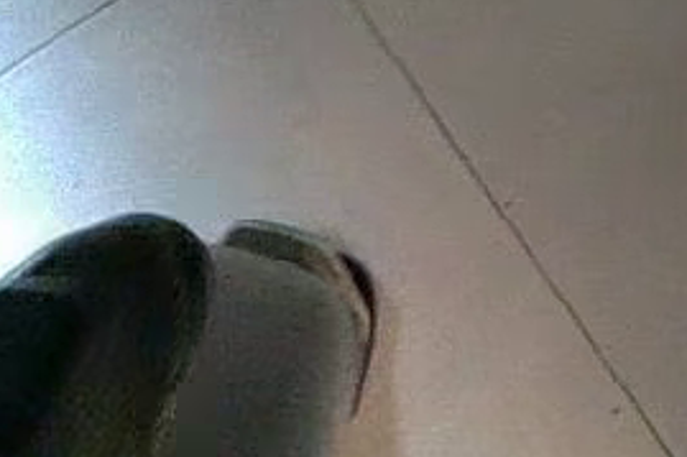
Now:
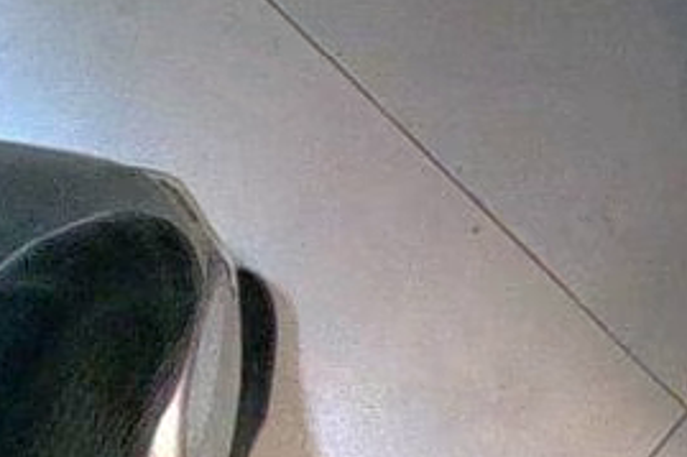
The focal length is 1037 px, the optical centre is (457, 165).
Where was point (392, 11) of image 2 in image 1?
[571, 170]
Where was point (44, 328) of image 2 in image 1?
on the gripper
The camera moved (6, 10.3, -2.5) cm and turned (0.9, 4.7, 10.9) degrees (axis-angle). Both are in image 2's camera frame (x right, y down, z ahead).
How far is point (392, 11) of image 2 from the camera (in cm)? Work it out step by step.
In image 1: (571, 170)
Lens distortion: small
With the camera's turn undone = (571, 170) rotated by (-0.9, -4.7, -10.9) degrees = (486, 173)
Parallax in y = 173 − 11 = 162 px
Pixels from centre = 173 − 165 = 8 px
Depth = (focal length × move down − pixels from centre × move ahead) / parallax = (1037 × 10.3 − 8 × (-2.5)) / 162 = (10681.1 − (-20)) / 162 = 10701.1 / 162 = 66.1 cm
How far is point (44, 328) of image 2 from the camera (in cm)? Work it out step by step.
In image 1: it moves with the camera, so can't triangulate
Estimated depth ≈ 7.4 cm
